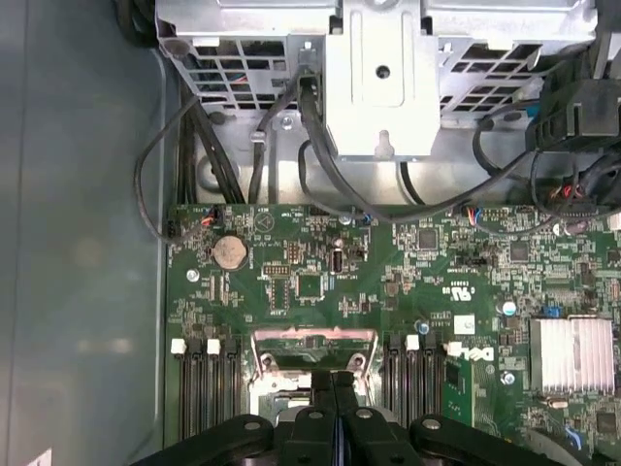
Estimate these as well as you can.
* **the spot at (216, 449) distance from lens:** 94 mm
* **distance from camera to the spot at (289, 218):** 241 mm
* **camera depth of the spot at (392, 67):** 162 mm
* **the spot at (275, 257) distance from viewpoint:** 239 mm
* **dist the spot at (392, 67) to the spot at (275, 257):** 127 mm
